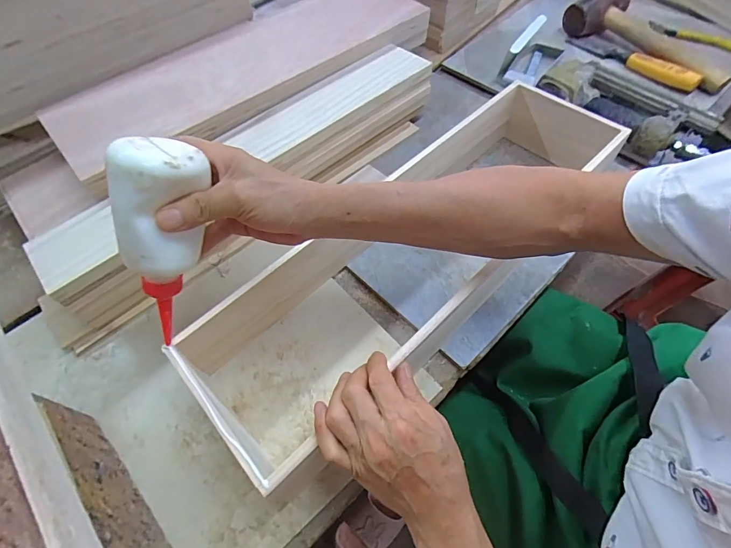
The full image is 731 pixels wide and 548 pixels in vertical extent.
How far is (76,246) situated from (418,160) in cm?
39.0

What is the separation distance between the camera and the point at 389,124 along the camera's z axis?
0.589 meters

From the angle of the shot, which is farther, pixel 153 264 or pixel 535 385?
pixel 535 385

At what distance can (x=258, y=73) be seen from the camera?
0.555 m

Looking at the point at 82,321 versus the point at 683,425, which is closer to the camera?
the point at 683,425

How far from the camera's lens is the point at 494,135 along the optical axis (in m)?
0.596

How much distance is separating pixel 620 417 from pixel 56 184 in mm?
711

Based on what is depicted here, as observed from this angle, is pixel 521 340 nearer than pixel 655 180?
No

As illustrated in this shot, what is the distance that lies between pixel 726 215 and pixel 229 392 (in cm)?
43.8

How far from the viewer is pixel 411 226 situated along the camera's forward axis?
32.1cm

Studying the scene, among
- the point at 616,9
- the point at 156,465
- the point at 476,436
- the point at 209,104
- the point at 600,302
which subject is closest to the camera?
the point at 156,465

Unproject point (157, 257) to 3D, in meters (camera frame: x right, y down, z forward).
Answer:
(-0.152, -0.012, 0.285)

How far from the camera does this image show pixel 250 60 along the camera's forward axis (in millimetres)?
571

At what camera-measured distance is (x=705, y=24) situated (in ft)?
2.366

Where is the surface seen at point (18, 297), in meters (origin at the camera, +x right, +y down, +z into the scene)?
(-0.445, 0.030, 0.499)

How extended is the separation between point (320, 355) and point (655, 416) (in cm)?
30.8

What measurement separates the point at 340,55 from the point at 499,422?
53.4 cm

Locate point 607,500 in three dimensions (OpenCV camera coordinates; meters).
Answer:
(0.210, 0.197, 0.339)

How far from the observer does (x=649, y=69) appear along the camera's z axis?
0.645m

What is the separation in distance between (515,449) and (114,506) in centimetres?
38.0

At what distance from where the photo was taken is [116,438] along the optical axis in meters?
0.398

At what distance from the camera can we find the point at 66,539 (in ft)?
0.708

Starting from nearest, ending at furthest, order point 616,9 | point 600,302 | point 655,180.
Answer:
point 655,180 → point 616,9 → point 600,302
